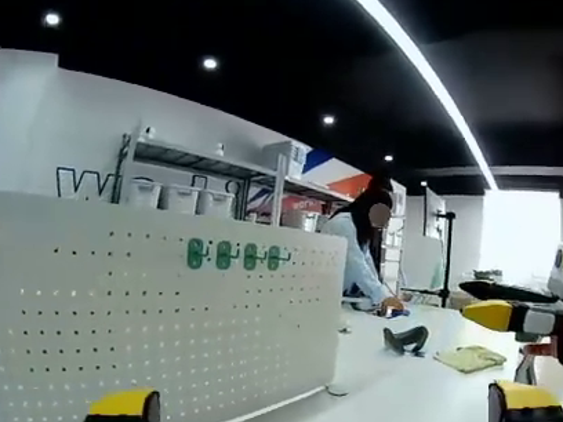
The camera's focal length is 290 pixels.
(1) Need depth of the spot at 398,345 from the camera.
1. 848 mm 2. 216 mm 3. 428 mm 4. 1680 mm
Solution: 1
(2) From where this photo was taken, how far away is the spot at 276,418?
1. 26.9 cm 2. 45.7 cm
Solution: 2
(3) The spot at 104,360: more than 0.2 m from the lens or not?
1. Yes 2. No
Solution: 1
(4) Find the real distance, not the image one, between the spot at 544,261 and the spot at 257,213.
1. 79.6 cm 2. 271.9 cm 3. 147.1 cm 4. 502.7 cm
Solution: 4
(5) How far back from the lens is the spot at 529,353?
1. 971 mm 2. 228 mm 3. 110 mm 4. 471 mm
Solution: 2
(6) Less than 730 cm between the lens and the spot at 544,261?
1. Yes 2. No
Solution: 1
